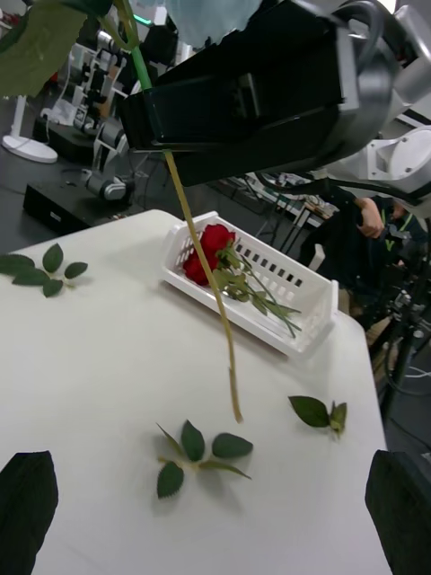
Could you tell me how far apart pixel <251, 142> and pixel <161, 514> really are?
14.1 inches
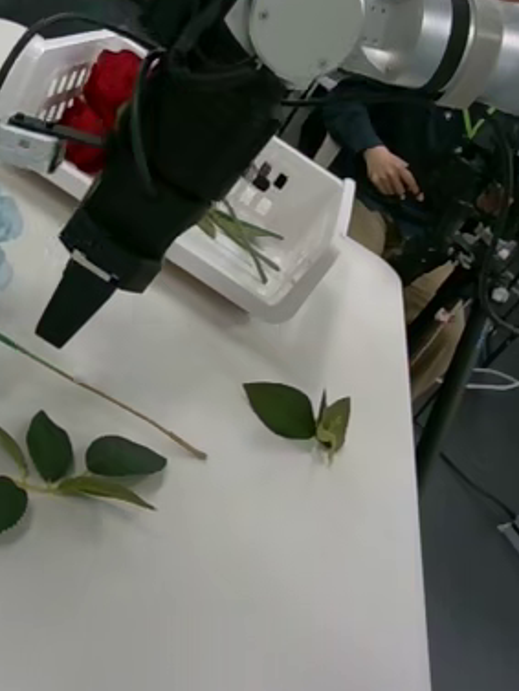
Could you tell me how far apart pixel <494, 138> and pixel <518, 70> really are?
27.5 inches
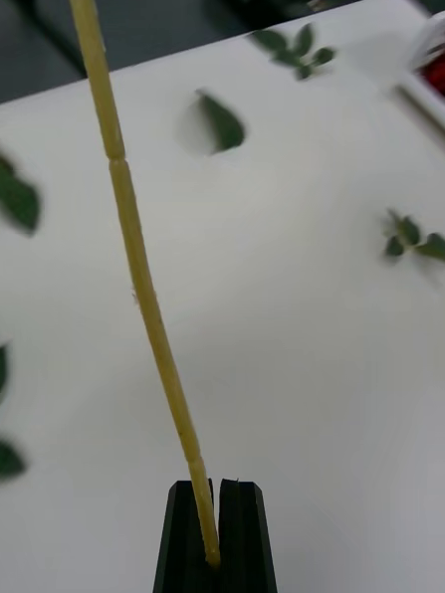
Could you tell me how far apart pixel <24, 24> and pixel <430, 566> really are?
83.2 inches
